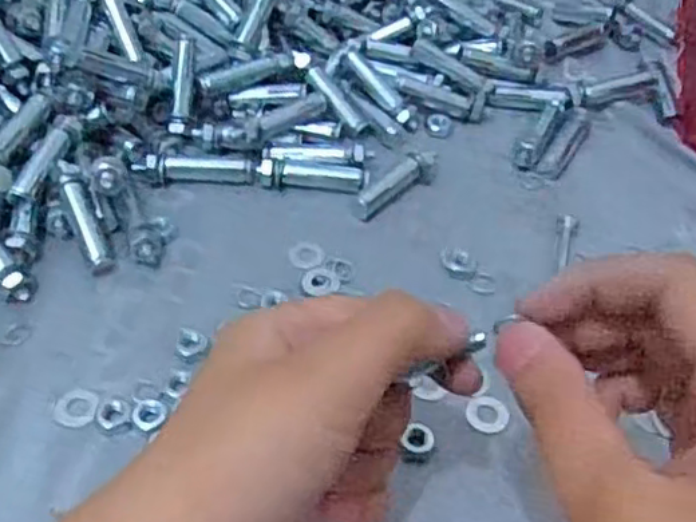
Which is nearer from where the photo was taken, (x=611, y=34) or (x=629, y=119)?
(x=629, y=119)

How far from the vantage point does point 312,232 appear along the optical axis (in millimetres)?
383

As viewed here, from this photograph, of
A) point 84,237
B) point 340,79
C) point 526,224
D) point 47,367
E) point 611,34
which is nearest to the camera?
point 47,367

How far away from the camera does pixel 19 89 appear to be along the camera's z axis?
39.6cm

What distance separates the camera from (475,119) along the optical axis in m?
0.449

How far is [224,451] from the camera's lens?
196 millimetres

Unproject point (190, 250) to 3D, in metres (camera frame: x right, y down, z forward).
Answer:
(-0.071, -0.005, 0.370)

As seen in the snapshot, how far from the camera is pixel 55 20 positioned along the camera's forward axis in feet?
1.354

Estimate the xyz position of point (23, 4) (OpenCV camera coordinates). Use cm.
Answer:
(-16.4, -13.0, 41.6)

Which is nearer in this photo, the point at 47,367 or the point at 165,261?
the point at 47,367

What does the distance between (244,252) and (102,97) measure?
109 millimetres

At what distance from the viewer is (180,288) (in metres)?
0.356

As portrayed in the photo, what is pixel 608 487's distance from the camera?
0.626ft

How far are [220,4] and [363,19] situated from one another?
3.40 inches

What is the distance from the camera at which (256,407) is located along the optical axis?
0.661 ft

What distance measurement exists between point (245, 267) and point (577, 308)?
182mm

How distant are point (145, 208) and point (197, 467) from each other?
0.213 m

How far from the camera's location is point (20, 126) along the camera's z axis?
0.381 m

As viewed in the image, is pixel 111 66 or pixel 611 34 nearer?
pixel 111 66

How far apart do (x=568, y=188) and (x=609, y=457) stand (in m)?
0.240

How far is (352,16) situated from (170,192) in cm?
16.4

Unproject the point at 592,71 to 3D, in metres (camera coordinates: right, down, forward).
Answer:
(0.142, -0.110, 0.486)

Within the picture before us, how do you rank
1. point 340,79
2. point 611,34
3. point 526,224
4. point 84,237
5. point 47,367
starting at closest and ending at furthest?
point 47,367 < point 84,237 < point 526,224 < point 340,79 < point 611,34
